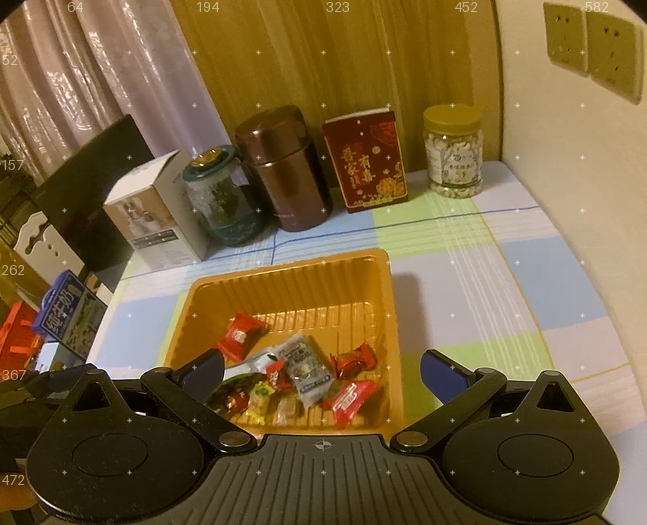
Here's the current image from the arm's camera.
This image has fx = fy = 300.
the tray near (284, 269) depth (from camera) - 0.367 m
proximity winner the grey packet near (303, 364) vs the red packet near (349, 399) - the red packet
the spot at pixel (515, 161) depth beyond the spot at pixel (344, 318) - 0.081 m
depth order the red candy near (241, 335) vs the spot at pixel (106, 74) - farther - the spot at pixel (106, 74)
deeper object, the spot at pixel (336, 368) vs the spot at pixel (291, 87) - the spot at pixel (291, 87)
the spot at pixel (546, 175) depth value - 0.365 m
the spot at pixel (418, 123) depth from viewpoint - 0.465 m
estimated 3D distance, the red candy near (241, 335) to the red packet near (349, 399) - 0.174 m
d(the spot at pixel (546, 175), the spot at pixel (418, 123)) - 0.239 m
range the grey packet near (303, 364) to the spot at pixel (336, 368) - 0.036 m
